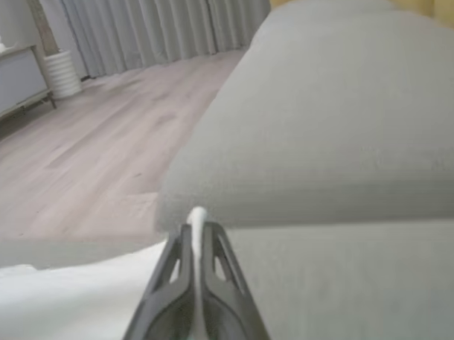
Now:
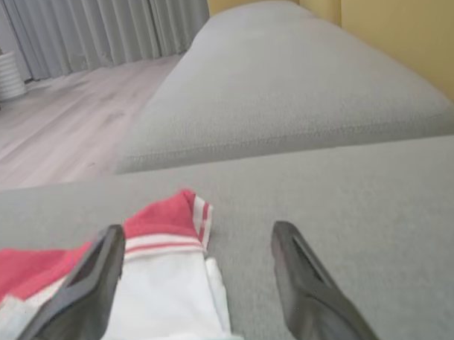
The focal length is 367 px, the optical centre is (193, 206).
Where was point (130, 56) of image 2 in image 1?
[185, 53]
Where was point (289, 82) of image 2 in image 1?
[391, 100]
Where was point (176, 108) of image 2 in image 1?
[238, 131]
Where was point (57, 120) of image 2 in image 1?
[108, 122]
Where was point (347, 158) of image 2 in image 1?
out of view
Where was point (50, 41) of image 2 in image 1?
[105, 38]
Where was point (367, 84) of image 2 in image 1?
out of view
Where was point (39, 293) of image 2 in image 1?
out of view
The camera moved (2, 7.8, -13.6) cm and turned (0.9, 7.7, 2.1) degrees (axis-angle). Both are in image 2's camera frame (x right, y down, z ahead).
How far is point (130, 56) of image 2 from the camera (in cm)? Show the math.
In image 1: (185, 53)
Lens distortion: small
Corrected for the turn = (185, 53) rotated by (-0.9, -7.7, -2.1) degrees = (130, 59)
Disparity in y = 59 - 56 = 3 px, too small to triangulate
Depth by eye ≈ 360.9 cm
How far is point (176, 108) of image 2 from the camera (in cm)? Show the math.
In image 1: (238, 131)
Lens distortion: small
Corrected for the turn = (238, 131) rotated by (-0.9, -7.7, -2.1) degrees = (186, 137)
Disparity in y = 137 - 108 = 29 px
Pixels from centre = 137 - 206 = -69 px
Depth = (focal length * move down - pixels from centre * move ahead) / disparity = (367 * 7.8 - (-69) * (-13.6)) / 29 = (2862.6 - 938.4) / 29 = 1924.2 / 29 = 66.4 cm
